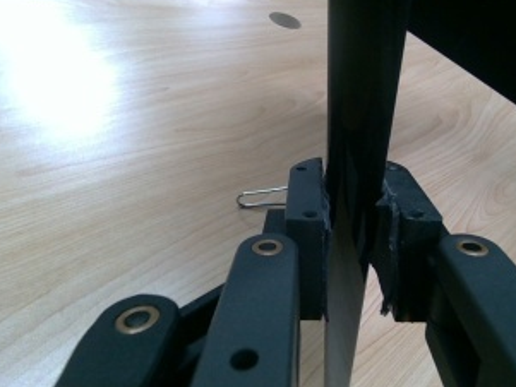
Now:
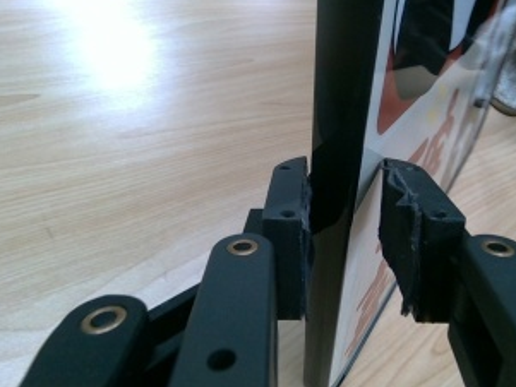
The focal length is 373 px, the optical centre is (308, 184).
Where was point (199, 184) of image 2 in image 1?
[105, 213]
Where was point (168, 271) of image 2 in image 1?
[67, 304]
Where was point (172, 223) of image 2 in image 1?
[73, 255]
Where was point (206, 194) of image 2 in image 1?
[112, 223]
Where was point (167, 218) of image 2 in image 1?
[68, 251]
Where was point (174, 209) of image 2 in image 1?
[76, 241]
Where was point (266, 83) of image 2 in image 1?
[182, 109]
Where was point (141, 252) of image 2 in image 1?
[37, 288]
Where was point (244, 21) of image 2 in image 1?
[162, 50]
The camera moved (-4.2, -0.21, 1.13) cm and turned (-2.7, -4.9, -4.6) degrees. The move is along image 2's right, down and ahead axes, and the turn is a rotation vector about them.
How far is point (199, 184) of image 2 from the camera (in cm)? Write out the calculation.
In image 1: (105, 213)
Lens distortion: small
Corrected for the turn = (105, 213) rotated by (2.7, 4.9, 4.6) degrees = (144, 180)
Parallax in x = 144 - 199 = -55 px
Pixels from centre = 144 - 308 = -164 px
Depth = (focal length * move right - pixels from centre * move ahead) / parallax = (373 * (-4.2) - (-164) * 1.13) / (-55) = (-1566.6 - (-185.32)) / (-55) = -1381.28 / (-55) = 25.1 cm
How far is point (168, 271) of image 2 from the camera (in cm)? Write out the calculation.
In image 1: (67, 304)
Lens distortion: small
Corrected for the turn = (67, 304) rotated by (2.7, 4.9, 4.6) degrees = (105, 262)
Parallax in x = 105 - 168 = -63 px
Pixels from centre = 105 - 308 = -203 px
Depth = (focal length * move right - pixels from centre * move ahead) / parallax = (373 * (-4.2) - (-203) * 1.13) / (-63) = (-1566.6 - (-229.39)) / (-63) = -1337.21 / (-63) = 21.2 cm
